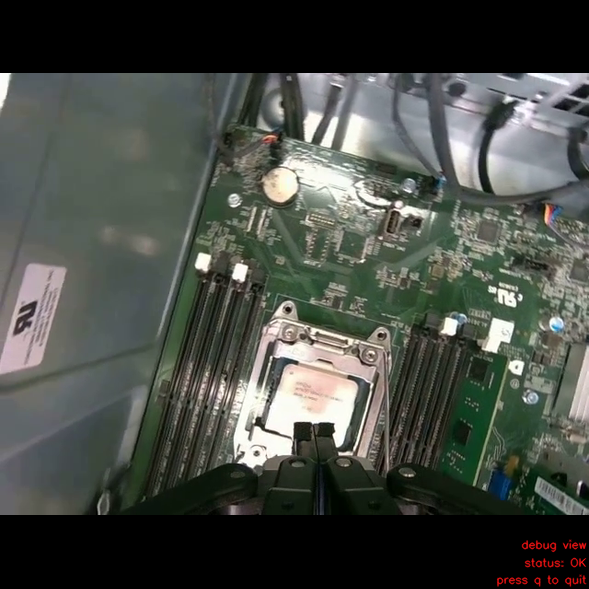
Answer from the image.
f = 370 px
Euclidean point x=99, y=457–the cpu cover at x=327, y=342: 128 millimetres
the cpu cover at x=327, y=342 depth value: 203 millimetres
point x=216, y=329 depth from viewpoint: 207 millimetres
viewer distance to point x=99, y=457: 177 millimetres
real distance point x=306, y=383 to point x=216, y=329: 59 millimetres
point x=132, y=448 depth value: 208 millimetres
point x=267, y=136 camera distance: 189 millimetres
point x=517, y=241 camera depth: 210 millimetres
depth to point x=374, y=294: 209 millimetres
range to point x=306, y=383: 201 millimetres
